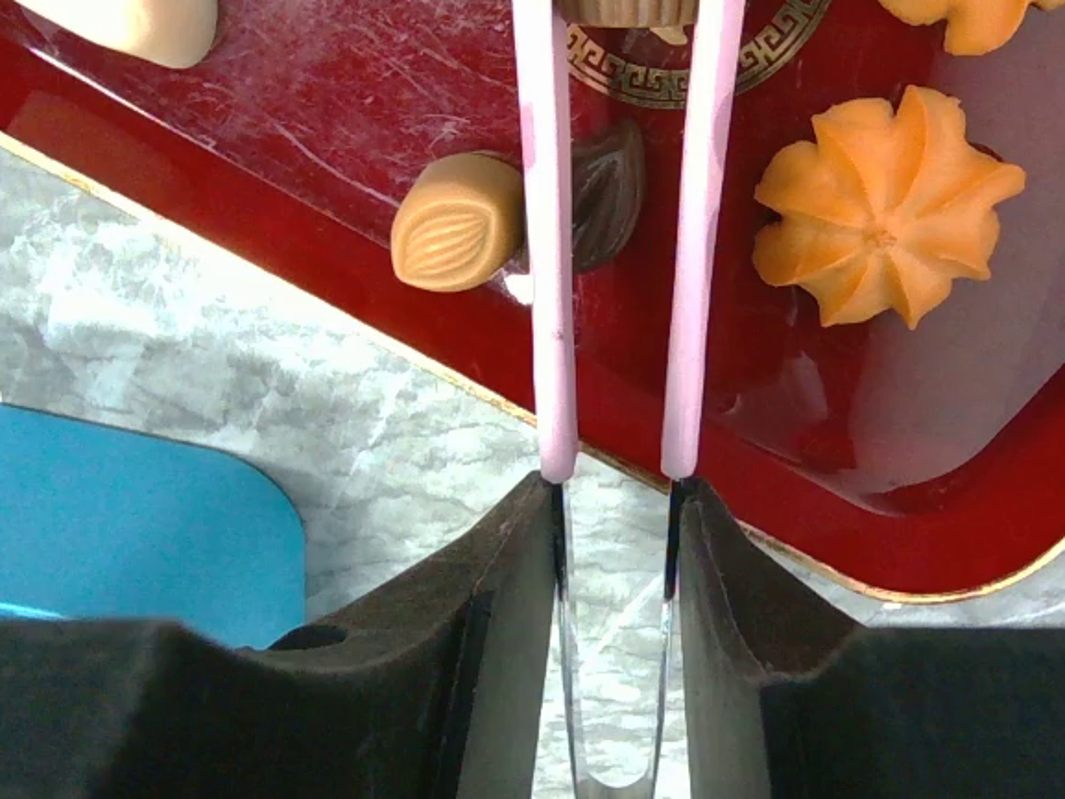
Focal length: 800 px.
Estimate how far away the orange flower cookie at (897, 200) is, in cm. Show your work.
Physical size ≈ 3.5 cm
Endpoints: (805, 286), (964, 138)
Apparent size = √((964 − 805)² + (286 − 138)²) = 217 px
Distance from the camera = focal length × physical size ÷ apparent size = 800 × 3.5 ÷ 217 = 12.9 cm
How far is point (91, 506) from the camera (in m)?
0.158
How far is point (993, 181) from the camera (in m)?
0.132
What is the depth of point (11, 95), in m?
0.133
